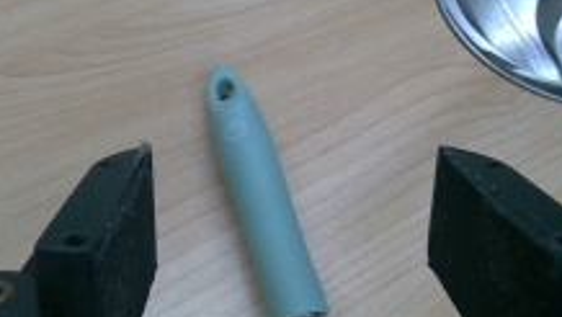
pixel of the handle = (264, 207)
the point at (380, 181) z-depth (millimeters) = 261
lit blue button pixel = can't see any lit blue button
